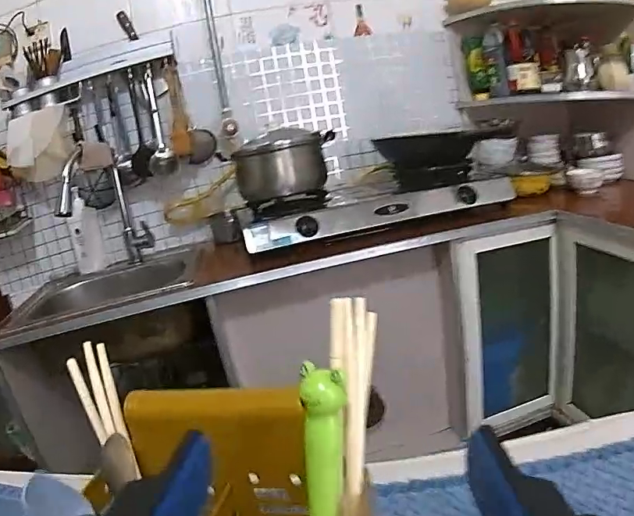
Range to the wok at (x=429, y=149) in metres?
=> 1.25
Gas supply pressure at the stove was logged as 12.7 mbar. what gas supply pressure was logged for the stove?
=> 12.7 mbar
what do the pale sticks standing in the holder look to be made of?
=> They look like they're made of wood or bamboo.
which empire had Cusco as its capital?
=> the Inca Empire
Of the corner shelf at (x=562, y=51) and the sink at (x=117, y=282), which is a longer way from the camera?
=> corner shelf
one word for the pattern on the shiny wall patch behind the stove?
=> grid
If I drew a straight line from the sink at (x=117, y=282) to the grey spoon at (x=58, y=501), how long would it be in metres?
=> 1.12
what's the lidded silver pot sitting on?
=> the gas stove
